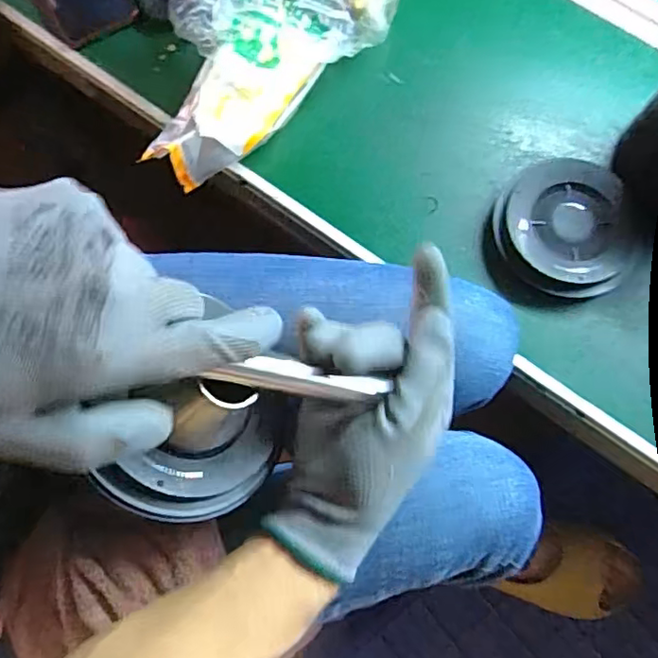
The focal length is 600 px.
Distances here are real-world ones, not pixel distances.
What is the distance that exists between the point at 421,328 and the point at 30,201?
19.6 cm

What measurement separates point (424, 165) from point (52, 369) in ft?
1.354

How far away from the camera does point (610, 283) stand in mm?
489

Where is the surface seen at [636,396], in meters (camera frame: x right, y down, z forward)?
(0.265, 0.058, 0.512)

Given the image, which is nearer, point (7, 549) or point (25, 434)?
point (25, 434)

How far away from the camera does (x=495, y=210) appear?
20.05 inches

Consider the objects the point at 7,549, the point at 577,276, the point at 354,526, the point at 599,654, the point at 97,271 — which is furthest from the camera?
the point at 599,654

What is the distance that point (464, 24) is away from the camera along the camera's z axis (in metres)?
0.565

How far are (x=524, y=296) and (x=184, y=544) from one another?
333mm

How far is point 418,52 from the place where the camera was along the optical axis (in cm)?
55.9

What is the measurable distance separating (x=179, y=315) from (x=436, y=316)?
0.474 feet

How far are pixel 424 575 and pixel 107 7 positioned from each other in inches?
29.14

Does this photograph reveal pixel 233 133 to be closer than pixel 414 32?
Yes

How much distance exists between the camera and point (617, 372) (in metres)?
0.510

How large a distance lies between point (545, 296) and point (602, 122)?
0.606 feet

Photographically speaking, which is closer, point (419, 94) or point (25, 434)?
point (25, 434)

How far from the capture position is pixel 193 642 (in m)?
0.283

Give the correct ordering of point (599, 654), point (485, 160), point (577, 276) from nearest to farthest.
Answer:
point (577, 276), point (485, 160), point (599, 654)

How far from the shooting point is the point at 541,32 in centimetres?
56.4

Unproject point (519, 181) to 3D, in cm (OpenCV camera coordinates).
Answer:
(16.2, -12.6, 50.7)

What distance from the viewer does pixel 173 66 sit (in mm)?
572

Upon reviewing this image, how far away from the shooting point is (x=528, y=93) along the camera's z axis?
554 mm

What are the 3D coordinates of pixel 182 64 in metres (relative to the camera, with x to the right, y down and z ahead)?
(-0.140, -0.253, 0.571)
